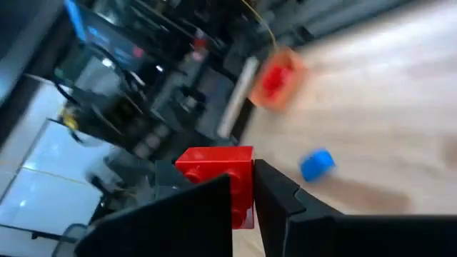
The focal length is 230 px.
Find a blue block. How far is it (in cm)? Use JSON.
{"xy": [318, 163], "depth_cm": 39.6}
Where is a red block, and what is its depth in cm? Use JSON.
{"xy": [203, 163], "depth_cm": 9.9}
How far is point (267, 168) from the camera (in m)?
0.094
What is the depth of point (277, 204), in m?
0.070
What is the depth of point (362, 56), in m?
0.447
